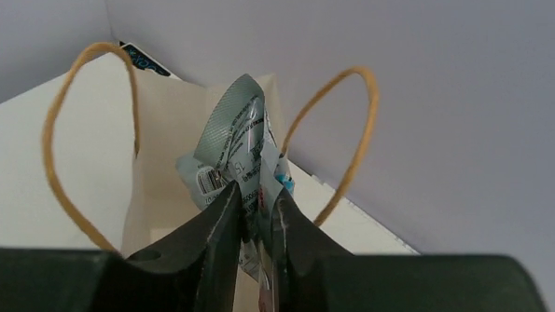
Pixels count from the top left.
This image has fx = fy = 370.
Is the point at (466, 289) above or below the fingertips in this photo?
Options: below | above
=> below
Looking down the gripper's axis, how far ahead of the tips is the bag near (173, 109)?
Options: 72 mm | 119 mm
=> 119 mm
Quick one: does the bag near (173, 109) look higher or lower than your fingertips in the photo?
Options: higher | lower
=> higher
